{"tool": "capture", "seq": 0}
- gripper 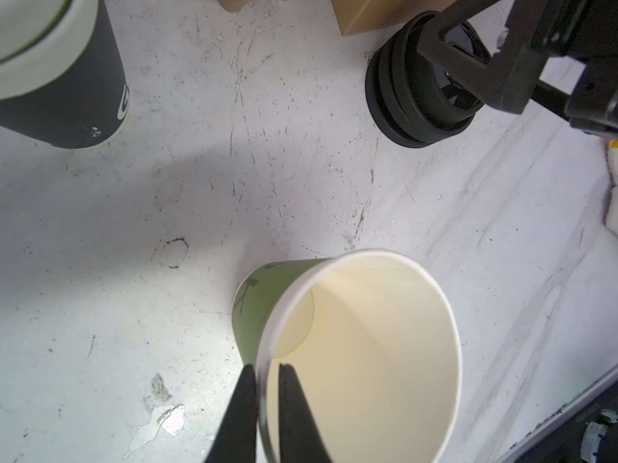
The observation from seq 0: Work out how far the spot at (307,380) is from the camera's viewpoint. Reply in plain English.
Looks like 6.9 inches.

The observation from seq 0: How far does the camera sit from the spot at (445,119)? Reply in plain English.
I'd estimate 8.6 inches.

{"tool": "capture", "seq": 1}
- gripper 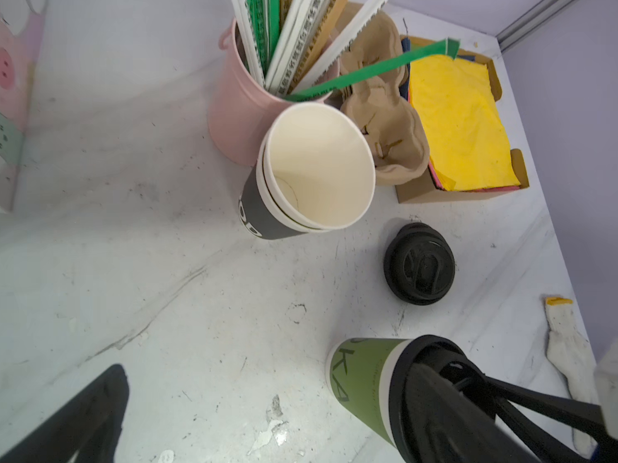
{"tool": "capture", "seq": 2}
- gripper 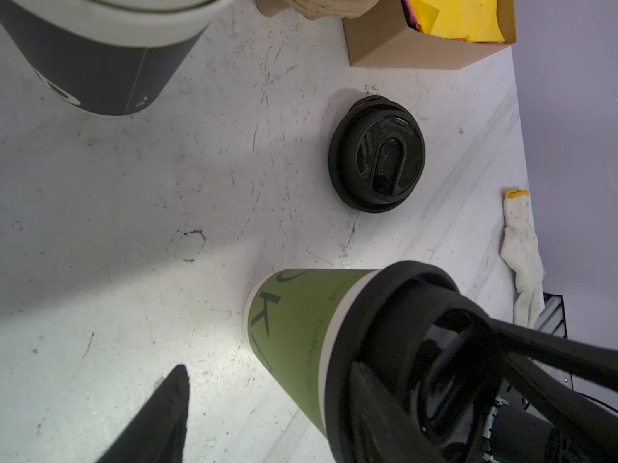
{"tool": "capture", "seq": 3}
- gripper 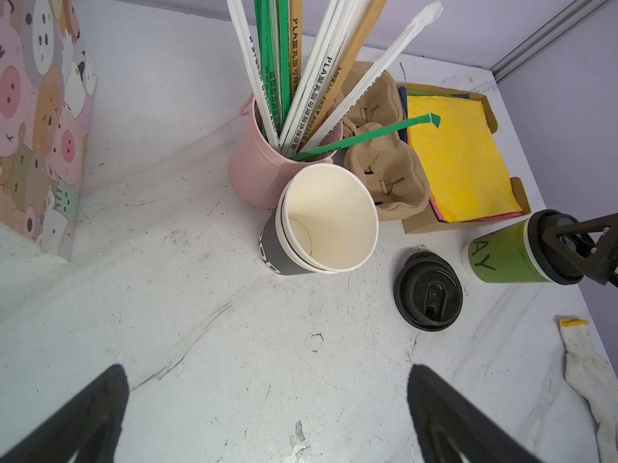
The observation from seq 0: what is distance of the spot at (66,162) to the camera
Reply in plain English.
I'd say 6.2 inches.

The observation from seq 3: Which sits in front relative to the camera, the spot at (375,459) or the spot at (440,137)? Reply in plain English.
Should be the spot at (375,459).

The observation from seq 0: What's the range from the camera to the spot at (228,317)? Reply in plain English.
About 7.7 inches from the camera.

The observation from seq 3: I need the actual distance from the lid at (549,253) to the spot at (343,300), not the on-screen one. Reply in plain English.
Roughly 9.8 inches.

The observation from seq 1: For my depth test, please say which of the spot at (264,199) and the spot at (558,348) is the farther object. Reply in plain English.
The spot at (558,348) is the farther one.

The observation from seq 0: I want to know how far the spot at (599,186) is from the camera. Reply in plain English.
I'd estimate 13.5 inches.

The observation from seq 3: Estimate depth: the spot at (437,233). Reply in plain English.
Estimated at 18.6 inches.

